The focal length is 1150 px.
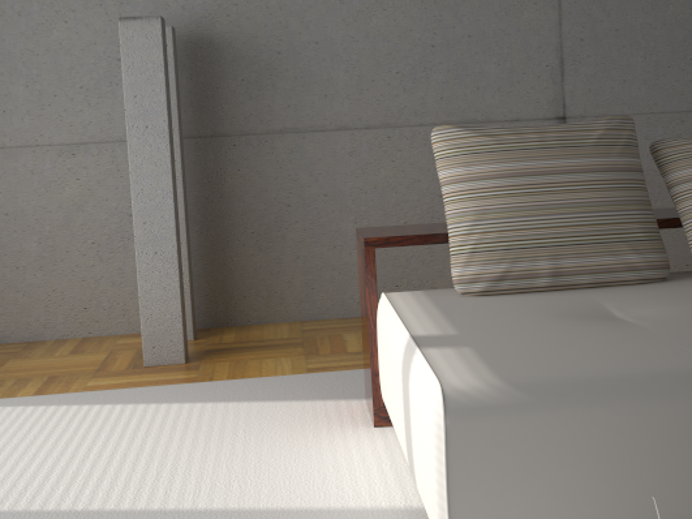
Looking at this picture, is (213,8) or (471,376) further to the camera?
(213,8)

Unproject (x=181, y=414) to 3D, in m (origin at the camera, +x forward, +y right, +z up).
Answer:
(4.77, -0.66, -0.62)

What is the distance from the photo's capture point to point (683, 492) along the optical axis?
2786 millimetres

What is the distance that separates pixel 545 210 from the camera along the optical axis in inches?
159

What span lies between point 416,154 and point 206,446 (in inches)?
112

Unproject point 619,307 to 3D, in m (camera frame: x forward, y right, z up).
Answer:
(3.67, 0.88, -0.15)

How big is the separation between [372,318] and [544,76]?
2863mm

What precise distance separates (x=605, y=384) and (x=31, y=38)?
4.62 meters

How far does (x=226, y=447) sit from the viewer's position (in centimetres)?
424

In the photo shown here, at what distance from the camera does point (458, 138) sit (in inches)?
167

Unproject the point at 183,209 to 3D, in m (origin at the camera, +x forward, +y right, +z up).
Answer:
(6.25, -0.87, 0.27)

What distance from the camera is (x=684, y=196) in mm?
4159

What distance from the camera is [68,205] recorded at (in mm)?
6564

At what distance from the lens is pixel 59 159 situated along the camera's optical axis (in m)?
6.53

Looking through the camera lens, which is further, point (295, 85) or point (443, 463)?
point (295, 85)

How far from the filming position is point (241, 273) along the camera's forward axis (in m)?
6.67

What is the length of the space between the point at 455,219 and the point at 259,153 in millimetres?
2679

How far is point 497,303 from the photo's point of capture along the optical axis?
3851mm

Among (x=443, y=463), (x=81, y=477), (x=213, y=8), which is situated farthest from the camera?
(x=213, y=8)

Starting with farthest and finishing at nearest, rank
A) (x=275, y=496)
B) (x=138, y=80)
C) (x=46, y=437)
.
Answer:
(x=138, y=80) > (x=46, y=437) > (x=275, y=496)

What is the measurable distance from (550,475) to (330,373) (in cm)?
262

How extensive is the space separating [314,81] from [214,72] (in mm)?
564

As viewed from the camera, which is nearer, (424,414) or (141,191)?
(424,414)
